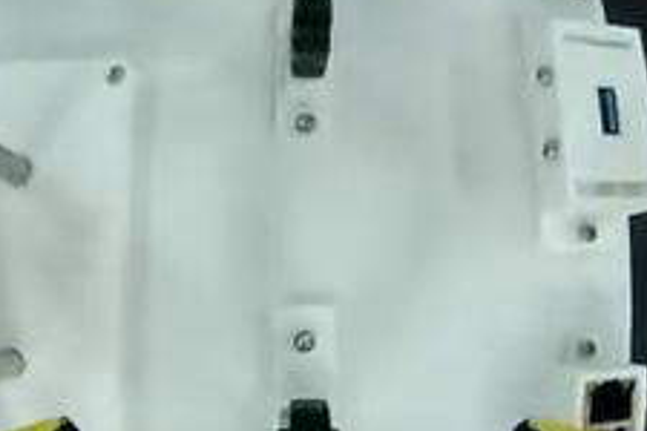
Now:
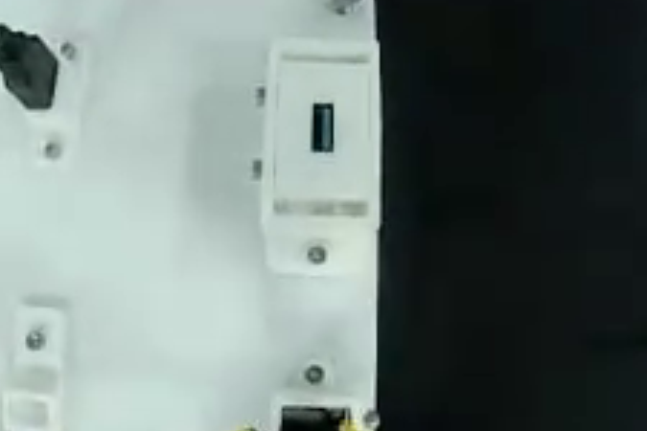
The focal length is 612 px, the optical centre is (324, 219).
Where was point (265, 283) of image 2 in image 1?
[538, 263]
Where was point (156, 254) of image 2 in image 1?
[432, 237]
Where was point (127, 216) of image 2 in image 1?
[397, 198]
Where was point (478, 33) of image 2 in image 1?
out of view
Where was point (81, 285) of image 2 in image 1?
[350, 274]
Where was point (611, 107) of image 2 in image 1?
out of view
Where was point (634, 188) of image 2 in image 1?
out of view
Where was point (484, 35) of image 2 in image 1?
out of view
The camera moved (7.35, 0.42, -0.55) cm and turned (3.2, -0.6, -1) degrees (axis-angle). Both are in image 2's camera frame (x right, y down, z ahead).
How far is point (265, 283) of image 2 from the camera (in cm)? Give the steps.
Same point in image 1: (538, 263)
Lens distortion: too large to triangulate
Depth by eye: about 15.8 cm
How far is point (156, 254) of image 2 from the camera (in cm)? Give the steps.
Same point in image 1: (432, 237)
Lens distortion: small
Corrected for the turn = (432, 237) rotated by (-3.2, 0.6, 1) degrees = (438, 273)
Shift in x = 438 - 156 = 282 px
Pixels from centre = 438 - 324 = 114 px
Depth = (focal length * move right - pixels from centre * move ahead) / shift = (612 * 7.35 - 114 * (-0.55)) / 282 = (4498.2 - (-62.7)) / 282 = 4560.9 / 282 = 16.2 cm
